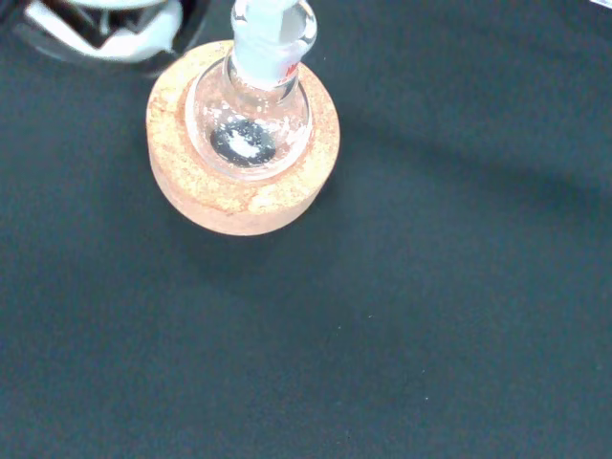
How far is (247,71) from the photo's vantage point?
0.632 feet

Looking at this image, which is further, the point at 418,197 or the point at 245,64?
the point at 418,197

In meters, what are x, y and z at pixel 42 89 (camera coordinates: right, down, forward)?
(-0.113, -0.060, 0.252)

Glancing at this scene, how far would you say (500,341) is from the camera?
0.27 m

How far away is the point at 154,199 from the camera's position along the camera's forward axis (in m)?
0.25

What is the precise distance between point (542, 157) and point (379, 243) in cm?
10.4

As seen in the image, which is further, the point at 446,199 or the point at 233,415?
the point at 446,199

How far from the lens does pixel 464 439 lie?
24.9 centimetres

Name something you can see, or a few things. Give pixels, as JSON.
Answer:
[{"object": "ring", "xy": [239, 142]}]

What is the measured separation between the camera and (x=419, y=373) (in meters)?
0.25

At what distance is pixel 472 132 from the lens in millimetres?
296

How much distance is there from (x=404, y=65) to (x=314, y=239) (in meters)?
0.11

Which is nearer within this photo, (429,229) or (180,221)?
(180,221)

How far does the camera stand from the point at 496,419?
255 mm

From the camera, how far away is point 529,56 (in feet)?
1.05

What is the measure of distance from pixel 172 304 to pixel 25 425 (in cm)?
6.7

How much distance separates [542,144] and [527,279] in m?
0.07

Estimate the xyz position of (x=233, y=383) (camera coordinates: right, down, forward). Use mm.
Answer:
(-30, 62, 234)
